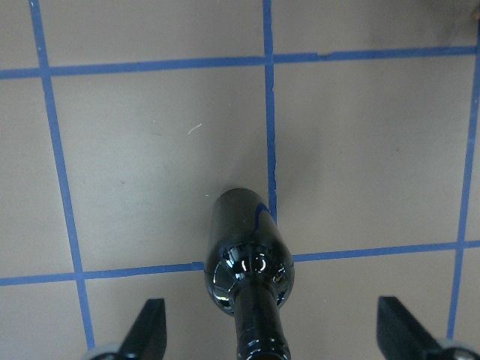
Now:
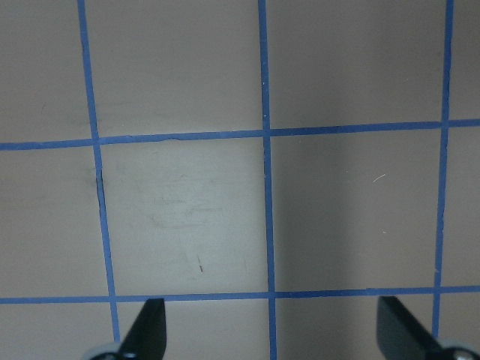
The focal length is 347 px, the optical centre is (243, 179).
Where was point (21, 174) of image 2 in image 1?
out of view
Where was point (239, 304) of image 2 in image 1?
[42, 287]
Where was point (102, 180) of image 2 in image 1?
out of view
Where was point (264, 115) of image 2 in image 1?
[39, 48]
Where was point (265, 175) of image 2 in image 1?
[52, 128]
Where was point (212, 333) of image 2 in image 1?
[14, 323]
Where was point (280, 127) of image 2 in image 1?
[63, 64]
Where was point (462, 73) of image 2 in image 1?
out of view
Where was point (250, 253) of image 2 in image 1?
[46, 226]
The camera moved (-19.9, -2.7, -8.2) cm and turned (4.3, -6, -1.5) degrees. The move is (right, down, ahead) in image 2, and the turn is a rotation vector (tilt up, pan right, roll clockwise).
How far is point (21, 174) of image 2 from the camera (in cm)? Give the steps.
Match in image 1: out of view, so can't triangulate
Estimated depth ≈ 50.0 cm
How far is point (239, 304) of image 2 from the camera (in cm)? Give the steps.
Match in image 1: (42, 287)
Lens distortion: small
Without the rotation = (42, 287) rotated by (-4.3, 6, 1.5) degrees = (81, 305)
Shift in x = 81 - 239 = -158 px
Pixels from centre = 81 - 243 = -162 px
Depth = (focal length × move right - pixels from centre × move ahead) / shift = (347 × (-19.9) - (-162) × (-8.2)) / (-158) = (-6905.3 - 1328.4) / (-158) = -8233.7 / (-158) = 52.1 cm
